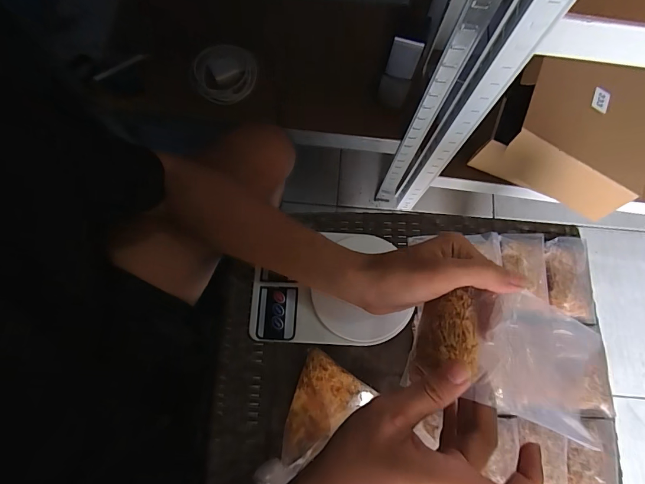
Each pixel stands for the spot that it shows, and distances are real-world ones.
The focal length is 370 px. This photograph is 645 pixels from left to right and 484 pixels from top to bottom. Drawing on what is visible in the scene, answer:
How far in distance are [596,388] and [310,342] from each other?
0.309m

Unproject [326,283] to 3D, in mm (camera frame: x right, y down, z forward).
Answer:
(3, 36, 325)

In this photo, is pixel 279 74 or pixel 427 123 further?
pixel 279 74

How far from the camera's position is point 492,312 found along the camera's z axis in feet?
0.872

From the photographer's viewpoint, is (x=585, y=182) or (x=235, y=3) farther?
(x=235, y=3)

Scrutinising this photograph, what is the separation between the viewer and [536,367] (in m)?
0.423

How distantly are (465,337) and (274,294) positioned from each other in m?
0.224

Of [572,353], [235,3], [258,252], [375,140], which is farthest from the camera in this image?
[235,3]

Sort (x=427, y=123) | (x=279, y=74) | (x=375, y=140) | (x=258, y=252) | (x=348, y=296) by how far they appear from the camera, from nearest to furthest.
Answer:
1. (x=348, y=296)
2. (x=258, y=252)
3. (x=427, y=123)
4. (x=375, y=140)
5. (x=279, y=74)

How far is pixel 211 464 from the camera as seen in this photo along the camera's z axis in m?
0.397

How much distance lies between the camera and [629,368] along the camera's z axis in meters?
0.851

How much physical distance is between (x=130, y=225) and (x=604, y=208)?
74.7 centimetres

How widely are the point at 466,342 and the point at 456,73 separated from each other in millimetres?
367

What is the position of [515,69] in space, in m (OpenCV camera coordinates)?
(0.225, -0.202, 0.433)

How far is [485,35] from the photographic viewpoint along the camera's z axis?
1.399 feet

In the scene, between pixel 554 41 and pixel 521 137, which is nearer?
pixel 554 41

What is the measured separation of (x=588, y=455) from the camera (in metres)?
0.383

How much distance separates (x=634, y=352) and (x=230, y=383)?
94.9 cm

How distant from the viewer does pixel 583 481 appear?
375 mm

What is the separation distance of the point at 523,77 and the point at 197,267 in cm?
58.8

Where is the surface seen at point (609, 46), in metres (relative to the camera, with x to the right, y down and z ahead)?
(0.300, -0.204, 0.388)

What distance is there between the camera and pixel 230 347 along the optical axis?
435 millimetres

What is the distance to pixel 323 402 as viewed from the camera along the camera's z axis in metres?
0.392
